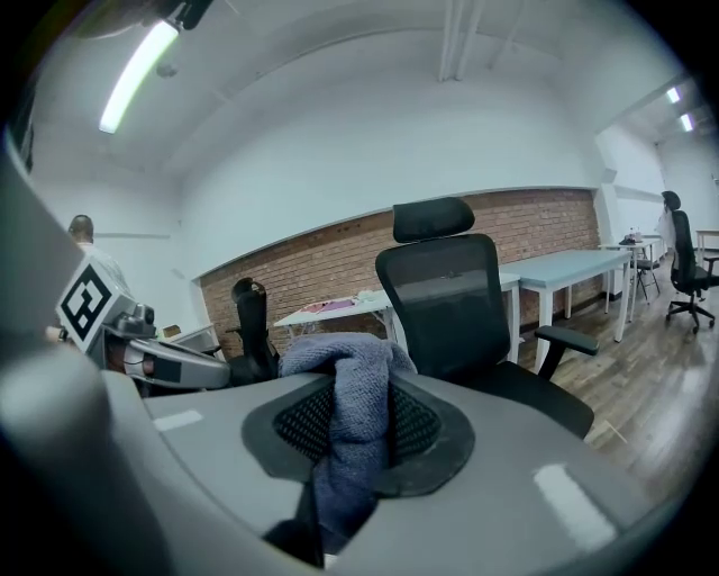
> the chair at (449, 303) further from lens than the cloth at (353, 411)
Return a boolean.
True
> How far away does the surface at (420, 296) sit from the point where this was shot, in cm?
Approximately 57.3 centimetres.
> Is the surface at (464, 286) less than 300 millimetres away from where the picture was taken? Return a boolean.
False
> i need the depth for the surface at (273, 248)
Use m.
Approximately 1.600 metres.
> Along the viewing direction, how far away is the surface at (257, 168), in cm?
Approximately 135.5 centimetres.
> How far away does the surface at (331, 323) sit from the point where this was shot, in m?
Approximately 1.615 metres.
